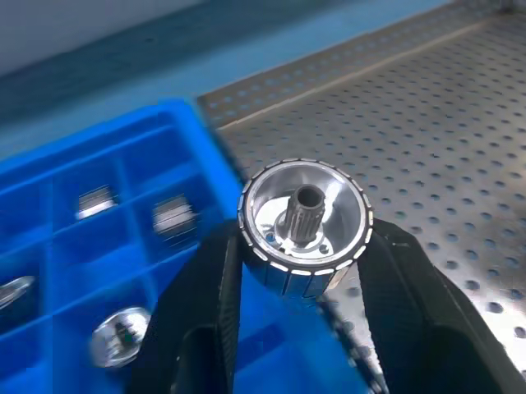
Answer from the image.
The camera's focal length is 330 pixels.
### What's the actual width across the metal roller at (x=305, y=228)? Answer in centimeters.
About 3.8 centimeters

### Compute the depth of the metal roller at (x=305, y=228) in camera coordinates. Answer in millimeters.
About 90 millimeters

